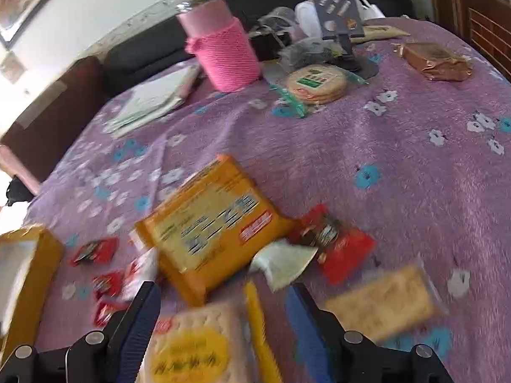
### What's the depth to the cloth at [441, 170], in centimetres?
14.9

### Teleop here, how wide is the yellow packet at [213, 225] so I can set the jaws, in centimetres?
9.1

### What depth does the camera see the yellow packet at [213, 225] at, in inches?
7.2

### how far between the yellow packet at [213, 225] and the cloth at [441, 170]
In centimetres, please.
18.8

